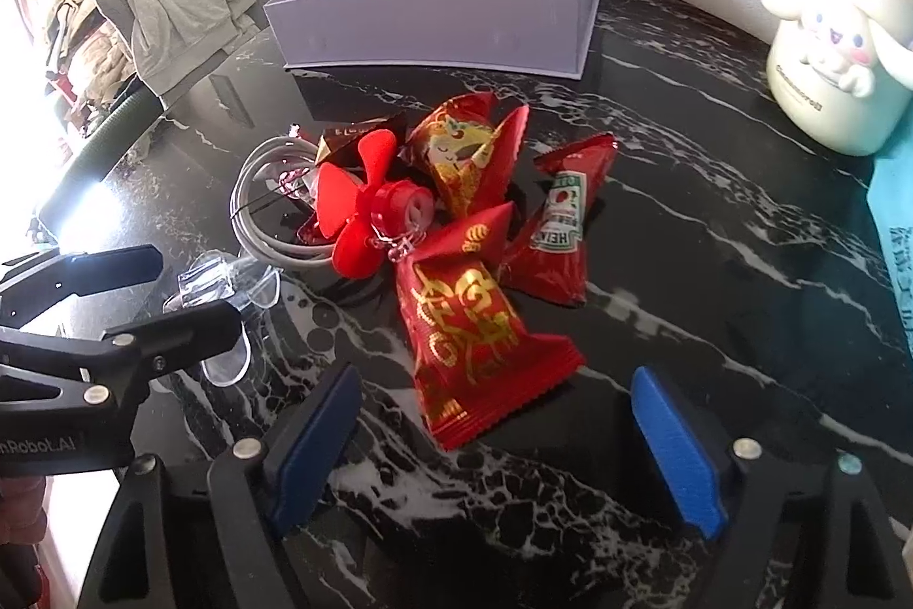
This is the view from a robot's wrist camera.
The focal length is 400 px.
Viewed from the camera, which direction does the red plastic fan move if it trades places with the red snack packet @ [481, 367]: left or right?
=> right
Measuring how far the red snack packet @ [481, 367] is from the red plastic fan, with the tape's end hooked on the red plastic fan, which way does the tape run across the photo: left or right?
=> right
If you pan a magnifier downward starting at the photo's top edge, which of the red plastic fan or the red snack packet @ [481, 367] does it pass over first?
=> the red plastic fan
